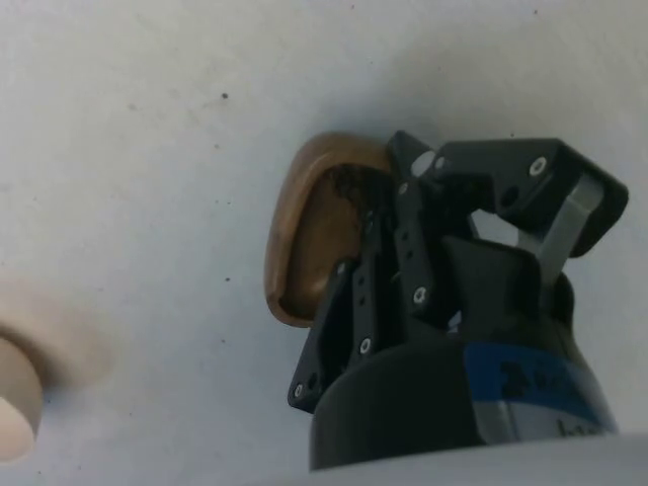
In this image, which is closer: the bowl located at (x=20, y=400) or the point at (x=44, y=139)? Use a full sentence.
For the bowl located at (x=20, y=400) versus the point at (x=44, y=139), closer to the camera is the point at (x=44, y=139).

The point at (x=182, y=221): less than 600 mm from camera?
Yes

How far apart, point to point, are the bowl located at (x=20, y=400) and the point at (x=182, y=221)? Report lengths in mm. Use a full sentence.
The distance separating the bowl located at (x=20, y=400) and the point at (x=182, y=221) is roughly 168 mm.

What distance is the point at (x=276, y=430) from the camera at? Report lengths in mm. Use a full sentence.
The z-distance from the camera to the point at (x=276, y=430) is 488 mm.

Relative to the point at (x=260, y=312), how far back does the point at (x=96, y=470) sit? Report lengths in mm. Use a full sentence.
The point at (x=96, y=470) is farther from the camera than the point at (x=260, y=312) by 162 mm.

